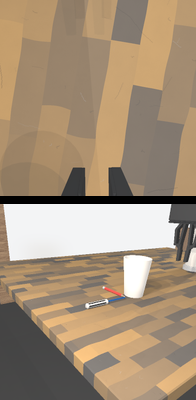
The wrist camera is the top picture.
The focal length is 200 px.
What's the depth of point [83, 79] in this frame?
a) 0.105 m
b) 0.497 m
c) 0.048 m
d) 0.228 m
d
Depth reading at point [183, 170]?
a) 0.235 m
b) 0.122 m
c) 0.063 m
a
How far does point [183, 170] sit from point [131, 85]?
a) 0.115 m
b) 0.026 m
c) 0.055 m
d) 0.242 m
a
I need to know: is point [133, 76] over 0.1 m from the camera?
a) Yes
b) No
a
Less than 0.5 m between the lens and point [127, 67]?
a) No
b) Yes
b
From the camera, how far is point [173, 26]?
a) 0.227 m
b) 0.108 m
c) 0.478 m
a
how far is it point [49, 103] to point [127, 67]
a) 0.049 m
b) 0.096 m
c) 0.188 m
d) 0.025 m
b
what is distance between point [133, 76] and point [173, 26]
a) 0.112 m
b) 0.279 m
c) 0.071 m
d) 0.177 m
c
